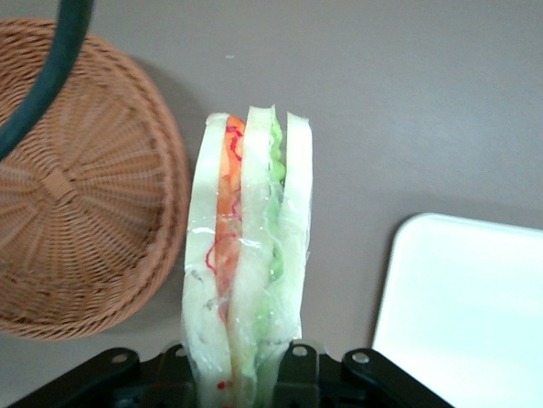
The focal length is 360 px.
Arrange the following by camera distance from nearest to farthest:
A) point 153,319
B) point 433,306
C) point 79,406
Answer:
point 79,406 < point 433,306 < point 153,319

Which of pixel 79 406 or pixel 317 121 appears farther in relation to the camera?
pixel 317 121

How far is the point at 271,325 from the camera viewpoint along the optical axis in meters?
0.11

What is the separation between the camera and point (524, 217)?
0.34m

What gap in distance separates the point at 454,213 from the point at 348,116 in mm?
142

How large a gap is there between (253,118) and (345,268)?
257 mm

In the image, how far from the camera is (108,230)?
36.0 centimetres

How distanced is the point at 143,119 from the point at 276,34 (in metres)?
0.15

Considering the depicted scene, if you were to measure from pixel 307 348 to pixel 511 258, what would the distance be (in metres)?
0.32

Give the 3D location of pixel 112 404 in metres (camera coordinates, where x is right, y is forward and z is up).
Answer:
(-0.042, 0.094, -0.053)

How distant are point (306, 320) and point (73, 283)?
0.819 feet

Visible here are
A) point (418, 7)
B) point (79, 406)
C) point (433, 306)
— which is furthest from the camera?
point (433, 306)

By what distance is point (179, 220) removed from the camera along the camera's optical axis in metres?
0.31

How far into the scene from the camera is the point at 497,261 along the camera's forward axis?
343mm

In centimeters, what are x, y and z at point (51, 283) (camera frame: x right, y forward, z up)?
(-23.3, 37.7, -8.4)

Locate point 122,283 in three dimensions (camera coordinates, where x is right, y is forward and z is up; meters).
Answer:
(-0.149, 0.356, -0.079)

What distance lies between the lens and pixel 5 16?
0.36 metres

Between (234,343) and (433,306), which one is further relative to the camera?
(433,306)

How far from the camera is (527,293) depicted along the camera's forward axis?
344 millimetres

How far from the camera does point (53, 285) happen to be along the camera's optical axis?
1.232ft

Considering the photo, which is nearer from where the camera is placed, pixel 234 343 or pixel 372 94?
pixel 234 343

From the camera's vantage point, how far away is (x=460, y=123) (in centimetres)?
33.5

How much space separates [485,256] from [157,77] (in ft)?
1.21
